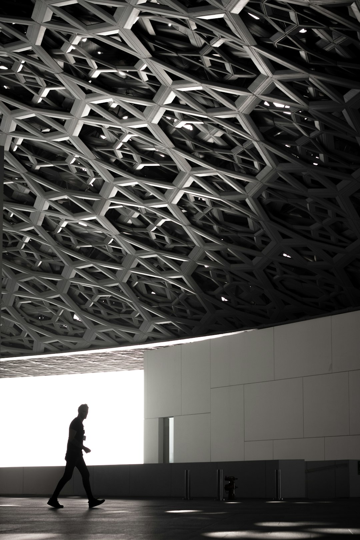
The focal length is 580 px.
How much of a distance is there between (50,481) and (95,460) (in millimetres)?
22747

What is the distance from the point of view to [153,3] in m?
16.0

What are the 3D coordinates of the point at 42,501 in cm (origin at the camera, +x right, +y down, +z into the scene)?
(-383, 645, 1616)

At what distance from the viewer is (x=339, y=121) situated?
1852 cm

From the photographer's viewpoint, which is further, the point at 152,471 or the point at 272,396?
the point at 272,396

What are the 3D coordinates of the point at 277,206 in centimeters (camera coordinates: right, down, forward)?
(420, -274, 2502)

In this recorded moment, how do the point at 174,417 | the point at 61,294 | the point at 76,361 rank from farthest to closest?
1. the point at 76,361
2. the point at 61,294
3. the point at 174,417

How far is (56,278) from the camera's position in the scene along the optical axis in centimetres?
3419

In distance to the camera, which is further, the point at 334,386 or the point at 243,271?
the point at 243,271

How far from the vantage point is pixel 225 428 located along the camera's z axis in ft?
84.4

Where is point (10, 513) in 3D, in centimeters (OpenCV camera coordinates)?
(-302, 433, 1033)

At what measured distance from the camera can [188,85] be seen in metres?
18.8

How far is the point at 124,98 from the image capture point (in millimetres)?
19984

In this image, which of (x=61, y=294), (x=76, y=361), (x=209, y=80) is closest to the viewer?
(x=209, y=80)

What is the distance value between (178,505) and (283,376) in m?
11.9

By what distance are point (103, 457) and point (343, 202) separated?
99.8 feet

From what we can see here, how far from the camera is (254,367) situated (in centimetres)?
2511

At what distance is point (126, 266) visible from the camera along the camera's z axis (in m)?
31.7

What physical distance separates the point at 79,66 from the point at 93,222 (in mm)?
10522

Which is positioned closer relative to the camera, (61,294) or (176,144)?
(176,144)

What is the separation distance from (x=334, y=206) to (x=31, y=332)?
79.5 feet

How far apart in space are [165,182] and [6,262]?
1366 cm

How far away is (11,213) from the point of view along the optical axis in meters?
29.8
